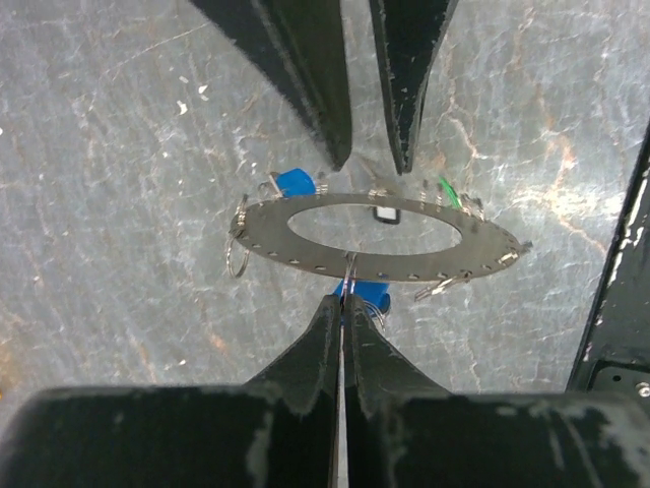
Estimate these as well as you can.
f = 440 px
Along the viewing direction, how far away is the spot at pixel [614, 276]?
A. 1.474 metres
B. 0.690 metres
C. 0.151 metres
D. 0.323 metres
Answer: D
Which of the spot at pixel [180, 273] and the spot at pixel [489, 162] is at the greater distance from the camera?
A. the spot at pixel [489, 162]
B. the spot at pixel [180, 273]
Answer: B
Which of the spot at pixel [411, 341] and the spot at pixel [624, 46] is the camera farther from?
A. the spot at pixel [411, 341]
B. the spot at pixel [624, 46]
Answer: A
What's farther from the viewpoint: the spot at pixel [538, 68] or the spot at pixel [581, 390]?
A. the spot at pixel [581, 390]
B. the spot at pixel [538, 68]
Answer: A
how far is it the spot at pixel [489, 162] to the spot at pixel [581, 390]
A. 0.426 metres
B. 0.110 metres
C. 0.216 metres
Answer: C
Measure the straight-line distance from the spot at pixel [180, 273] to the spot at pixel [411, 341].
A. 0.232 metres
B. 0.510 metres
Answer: A
